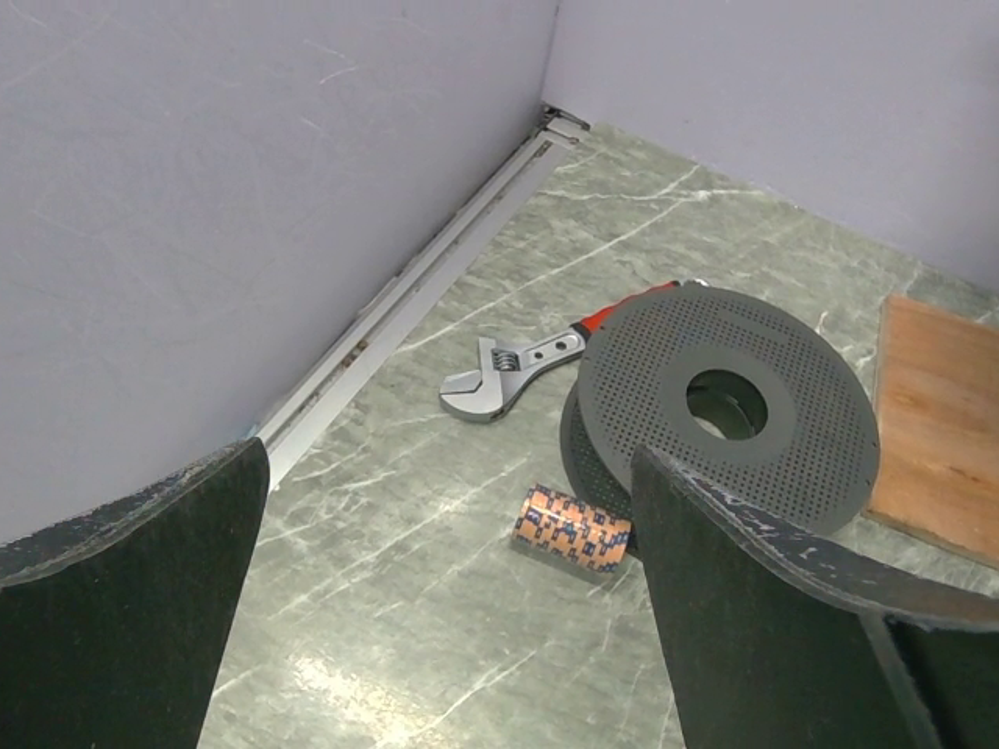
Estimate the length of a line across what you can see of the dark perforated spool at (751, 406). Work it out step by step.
Real size ≈ 19.7 cm
Edges: (580, 368), (876, 434)
Apparent size = sqrt((876 - 580)^2 + (434 - 368)^2) = 303 px
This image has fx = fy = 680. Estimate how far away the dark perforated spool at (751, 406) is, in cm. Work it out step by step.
Depth = focal length * real size / apparent size = 680 * 19.7 / 303 = 44.2 cm
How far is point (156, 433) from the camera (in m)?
0.42
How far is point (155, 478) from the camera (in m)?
0.44
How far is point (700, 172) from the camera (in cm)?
67.2
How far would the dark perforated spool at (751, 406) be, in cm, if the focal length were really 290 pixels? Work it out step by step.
Depth = focal length * real size / apparent size = 290 * 19.7 / 303 = 18.9 cm
